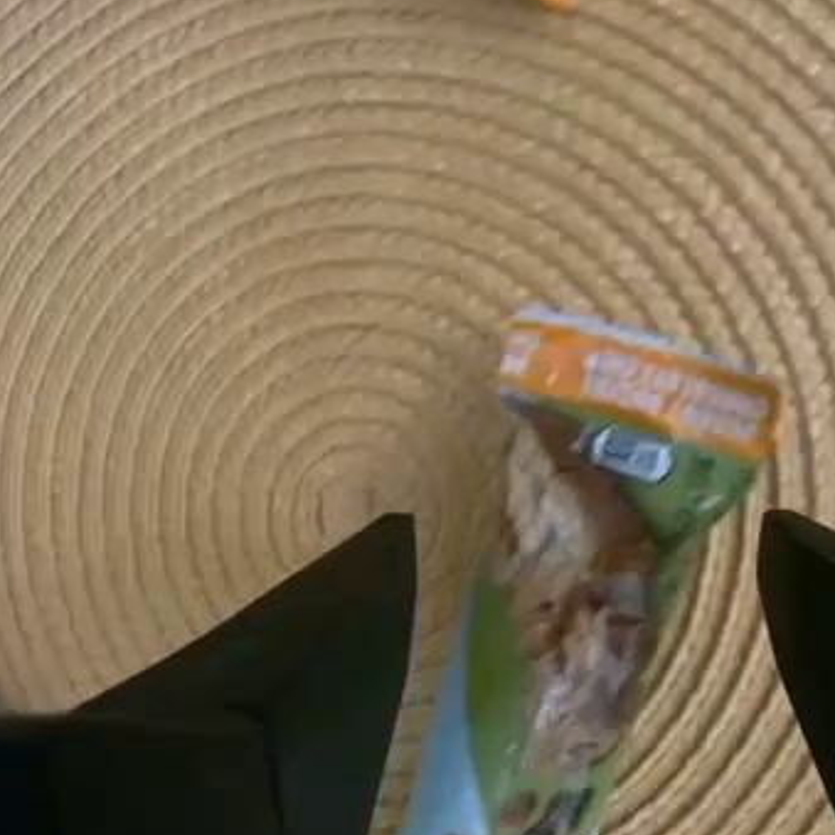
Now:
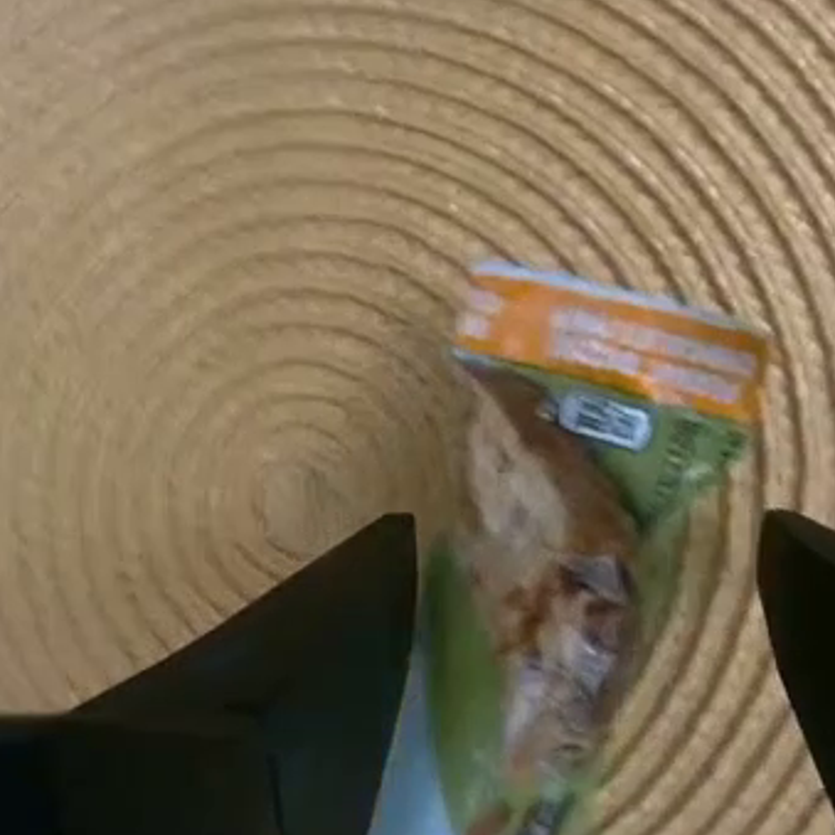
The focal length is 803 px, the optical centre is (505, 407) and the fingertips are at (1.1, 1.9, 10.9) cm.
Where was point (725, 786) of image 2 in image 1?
[733, 791]
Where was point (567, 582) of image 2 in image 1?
[591, 598]
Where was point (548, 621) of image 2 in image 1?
[572, 632]
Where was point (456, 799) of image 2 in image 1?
[488, 790]
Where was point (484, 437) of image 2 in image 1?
[521, 465]
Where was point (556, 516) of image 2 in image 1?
[583, 539]
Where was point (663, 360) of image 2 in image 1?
[686, 402]
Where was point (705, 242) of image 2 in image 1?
[729, 293]
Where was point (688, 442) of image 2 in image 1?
[706, 475]
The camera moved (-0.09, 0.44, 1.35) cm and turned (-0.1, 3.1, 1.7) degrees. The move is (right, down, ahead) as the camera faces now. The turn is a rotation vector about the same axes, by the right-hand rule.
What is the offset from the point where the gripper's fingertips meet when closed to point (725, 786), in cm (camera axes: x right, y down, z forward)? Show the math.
In image 1: (733, 791)
Lens distortion: small
Without the rotation = (733, 791) rotated by (0.1, -3.1, -1.7) degrees = (698, 778)
Disparity in x = 698 - 725 = -27 px
Pixels from centre = 698 - 505 = 193 px
Depth = (focal length * move right - pixels from centre * move ahead) / disparity = (803 * (-0.09) - 193 * 1.35) / (-27) = (-72.27 - 260.55) / (-27) = -332.82 / (-27) = 12.3 cm
Right of the camera = (x - centre x) * depth / focal length = (725 - 505) * 12.3 / 803 = 3.4 cm
Down from the camera = (y - centre y) * depth / focal length = (786 - 407) * 12.3 / 803 = 5.8 cm
Offset = (right, down, depth) - fingertips = (3.4, 5.8, 12.3) - (1.1, 1.9, 10.9) = (2.3, 3.9, 1.4) cm
If I closed now, would that point be between the fingertips? no
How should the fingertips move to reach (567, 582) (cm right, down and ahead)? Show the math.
In image 1: (591, 598)
Lens distortion: small, but the point shifts too little to triangulate reliably
Depth ~ 10.7 cm
Right of the camera = (x - centre x) * depth / focal length = (567 - 505) * 10.7 / 803 = 0.8 cm
Down from the camera = (y - centre y) * depth / focal length = (582 - 407) * 10.7 / 803 = 2.3 cm
Offset = (right, down, depth) - fingertips = (0.8, 2.3, 10.7) - (1.1, 1.9, 10.9) = (-0.3, 0.4, -0.2) cm
If I closed now, would that point be between the fingertips? yes
